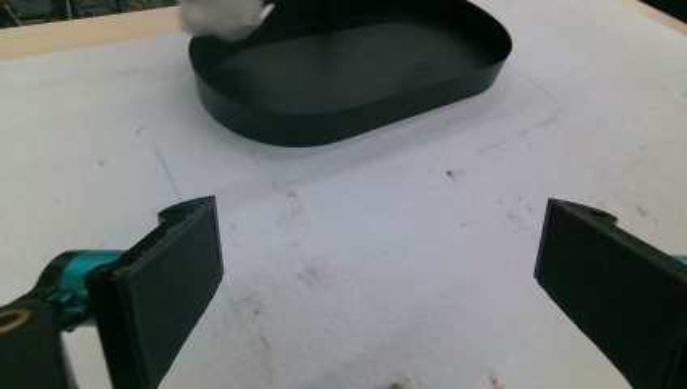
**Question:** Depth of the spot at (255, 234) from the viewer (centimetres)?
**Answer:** 20.5

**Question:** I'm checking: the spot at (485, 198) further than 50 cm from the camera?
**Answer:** No.

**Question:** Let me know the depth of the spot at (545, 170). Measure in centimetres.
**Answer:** 27.3

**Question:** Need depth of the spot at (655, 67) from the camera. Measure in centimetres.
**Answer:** 41.0

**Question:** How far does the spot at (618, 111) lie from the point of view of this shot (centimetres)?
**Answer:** 34.1

